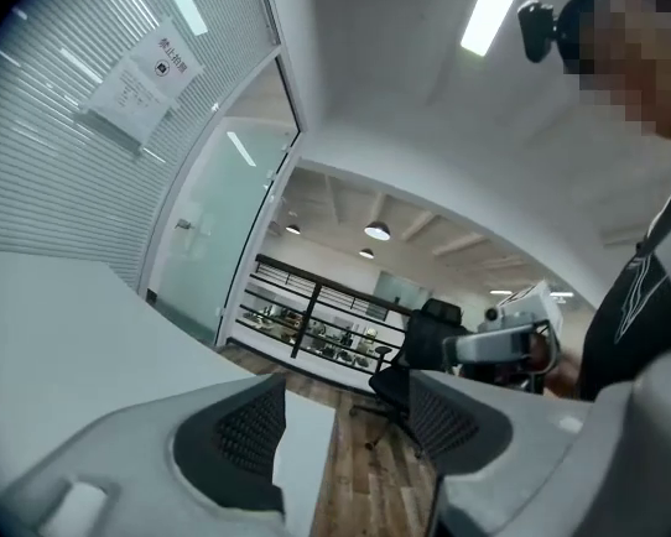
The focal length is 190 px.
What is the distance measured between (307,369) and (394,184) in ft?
7.17

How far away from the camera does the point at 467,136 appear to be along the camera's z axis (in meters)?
1.87

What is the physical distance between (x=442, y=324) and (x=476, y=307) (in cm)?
640.7

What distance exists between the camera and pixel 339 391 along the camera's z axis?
1649 mm

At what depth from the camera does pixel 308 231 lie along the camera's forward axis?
6375 mm

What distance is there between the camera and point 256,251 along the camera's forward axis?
1823 mm

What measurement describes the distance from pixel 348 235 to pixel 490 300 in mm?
6097

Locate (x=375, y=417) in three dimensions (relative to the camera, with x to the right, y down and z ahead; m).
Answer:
(0.333, 1.322, 1.337)

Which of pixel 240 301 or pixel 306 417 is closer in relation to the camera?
pixel 306 417

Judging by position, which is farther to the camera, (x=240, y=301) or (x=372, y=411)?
(x=240, y=301)

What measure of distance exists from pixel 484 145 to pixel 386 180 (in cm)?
162.6

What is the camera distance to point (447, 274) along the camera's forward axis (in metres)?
6.10

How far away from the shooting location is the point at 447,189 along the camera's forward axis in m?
1.83

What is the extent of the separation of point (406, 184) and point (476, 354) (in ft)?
6.85

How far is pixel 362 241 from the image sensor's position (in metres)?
6.29

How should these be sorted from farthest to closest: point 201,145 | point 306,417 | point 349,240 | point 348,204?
point 349,240 > point 348,204 > point 201,145 > point 306,417

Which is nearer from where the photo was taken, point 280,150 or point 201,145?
point 201,145

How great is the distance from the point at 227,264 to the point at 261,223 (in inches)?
19.91

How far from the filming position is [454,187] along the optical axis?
1827mm

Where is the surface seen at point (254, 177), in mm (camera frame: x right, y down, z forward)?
(-806, -901, 1710)

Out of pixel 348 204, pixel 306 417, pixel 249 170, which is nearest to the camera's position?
pixel 306 417

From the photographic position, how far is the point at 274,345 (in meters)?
2.00

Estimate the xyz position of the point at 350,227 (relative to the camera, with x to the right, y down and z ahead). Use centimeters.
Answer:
(51.7, -143.0, 632.9)
